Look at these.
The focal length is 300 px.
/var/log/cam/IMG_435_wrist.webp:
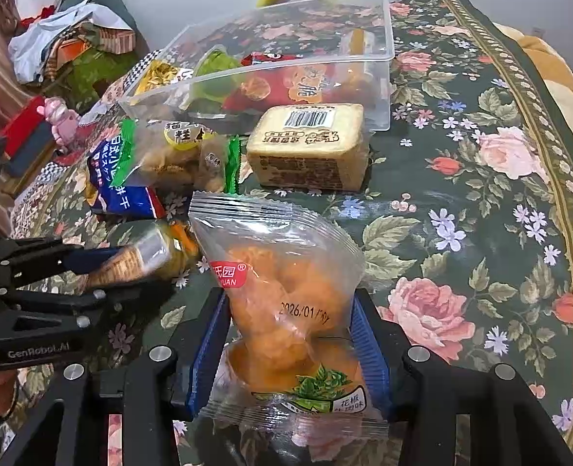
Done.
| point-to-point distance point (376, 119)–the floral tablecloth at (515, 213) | 5 inches |
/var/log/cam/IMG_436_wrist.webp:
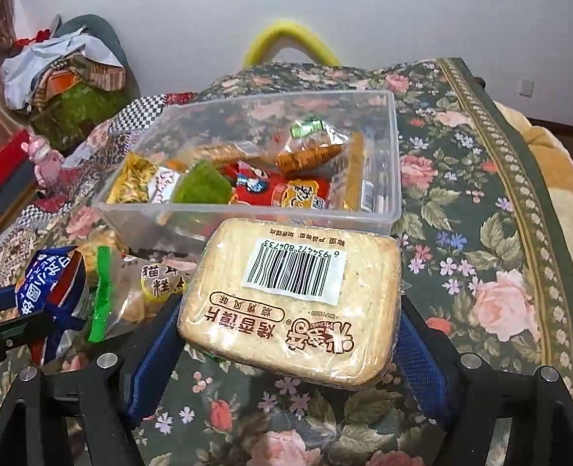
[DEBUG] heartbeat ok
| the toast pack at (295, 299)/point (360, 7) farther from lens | point (360, 7) |
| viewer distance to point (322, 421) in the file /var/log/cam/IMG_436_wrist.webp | 6 inches |
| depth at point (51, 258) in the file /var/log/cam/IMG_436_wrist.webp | 7 inches |
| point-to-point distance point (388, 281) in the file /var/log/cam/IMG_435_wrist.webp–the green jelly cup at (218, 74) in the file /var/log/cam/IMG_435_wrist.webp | 7 inches |
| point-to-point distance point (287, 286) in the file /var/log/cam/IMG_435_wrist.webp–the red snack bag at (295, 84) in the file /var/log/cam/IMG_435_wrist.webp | 6 inches |
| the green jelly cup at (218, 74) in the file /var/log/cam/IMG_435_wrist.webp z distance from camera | 8 inches |
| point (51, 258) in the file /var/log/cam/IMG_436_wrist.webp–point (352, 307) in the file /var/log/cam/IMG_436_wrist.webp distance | 8 inches |
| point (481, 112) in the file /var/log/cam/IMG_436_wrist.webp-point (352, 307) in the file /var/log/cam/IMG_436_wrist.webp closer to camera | point (352, 307) in the file /var/log/cam/IMG_436_wrist.webp |
